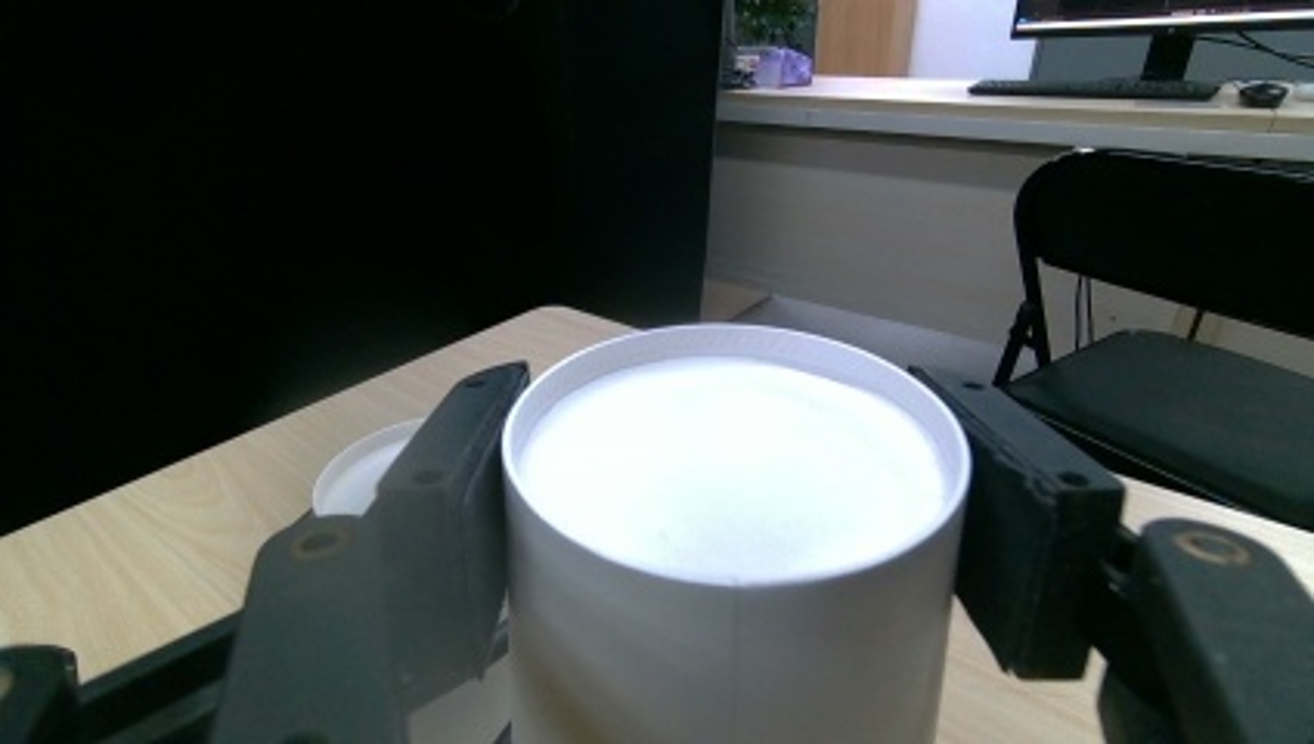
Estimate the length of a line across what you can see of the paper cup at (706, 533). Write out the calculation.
Real span ≈ 4.8 cm
Edges: (512, 533), (956, 533)
Apparent span = 956 − 512 = 444 px
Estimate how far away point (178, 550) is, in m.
0.374
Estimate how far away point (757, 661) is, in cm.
6.4
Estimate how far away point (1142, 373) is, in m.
0.959
